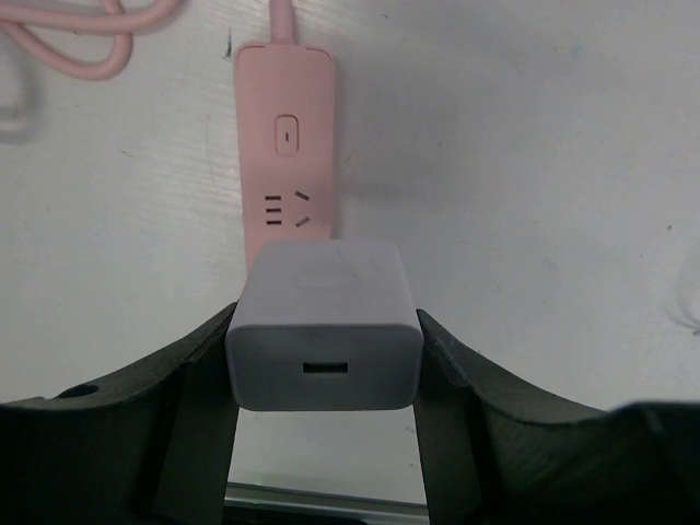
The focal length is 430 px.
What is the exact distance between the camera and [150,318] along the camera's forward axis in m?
0.27

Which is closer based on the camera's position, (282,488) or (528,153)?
(528,153)

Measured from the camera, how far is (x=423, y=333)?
11.8 centimetres

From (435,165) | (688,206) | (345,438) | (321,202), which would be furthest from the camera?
(345,438)

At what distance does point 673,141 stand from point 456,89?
13.2cm

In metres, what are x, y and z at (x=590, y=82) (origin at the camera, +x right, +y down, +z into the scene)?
(0.127, -0.096, 0.223)

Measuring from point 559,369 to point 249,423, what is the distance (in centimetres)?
23.0

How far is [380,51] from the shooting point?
0.688 ft

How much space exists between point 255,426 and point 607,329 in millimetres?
261

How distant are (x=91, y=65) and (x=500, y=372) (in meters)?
0.23

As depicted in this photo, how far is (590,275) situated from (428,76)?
0.17 meters

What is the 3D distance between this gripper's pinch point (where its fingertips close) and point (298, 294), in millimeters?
27

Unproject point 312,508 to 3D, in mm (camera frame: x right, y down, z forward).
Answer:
(-30, 203, 355)

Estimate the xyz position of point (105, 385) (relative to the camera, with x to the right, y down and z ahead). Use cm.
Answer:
(-4.5, 2.2, 7.9)

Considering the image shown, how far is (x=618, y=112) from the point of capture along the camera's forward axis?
0.23 meters

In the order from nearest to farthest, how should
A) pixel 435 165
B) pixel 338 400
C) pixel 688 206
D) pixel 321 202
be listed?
pixel 338 400 → pixel 321 202 → pixel 435 165 → pixel 688 206

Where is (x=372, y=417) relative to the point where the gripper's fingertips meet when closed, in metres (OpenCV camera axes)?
(0.024, 0.095, 0.169)

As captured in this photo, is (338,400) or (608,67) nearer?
(338,400)

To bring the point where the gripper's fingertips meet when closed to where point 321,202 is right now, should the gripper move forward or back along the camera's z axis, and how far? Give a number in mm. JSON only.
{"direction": "forward", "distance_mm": 64}

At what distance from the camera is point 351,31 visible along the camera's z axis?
0.20 m

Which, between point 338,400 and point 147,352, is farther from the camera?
point 147,352

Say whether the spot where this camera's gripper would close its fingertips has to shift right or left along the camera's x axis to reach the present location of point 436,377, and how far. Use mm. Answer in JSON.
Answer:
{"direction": "right", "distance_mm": 27}

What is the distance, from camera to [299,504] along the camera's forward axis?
1.159ft

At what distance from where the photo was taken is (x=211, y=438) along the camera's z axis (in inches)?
4.05

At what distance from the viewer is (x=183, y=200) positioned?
0.776 ft

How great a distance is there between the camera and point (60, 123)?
0.704 ft

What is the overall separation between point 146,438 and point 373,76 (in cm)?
19.6
